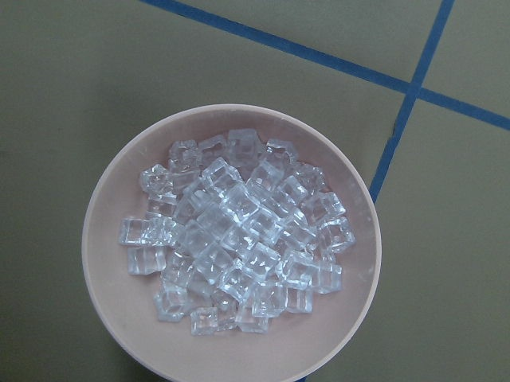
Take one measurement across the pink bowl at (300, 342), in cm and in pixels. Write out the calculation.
Physical size ≈ 19.9 cm
Opposite edges: (82, 243), (380, 243)
Size in the image = 380 - 82 = 298 px
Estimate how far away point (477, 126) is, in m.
0.33
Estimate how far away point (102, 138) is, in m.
0.34
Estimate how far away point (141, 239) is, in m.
0.29
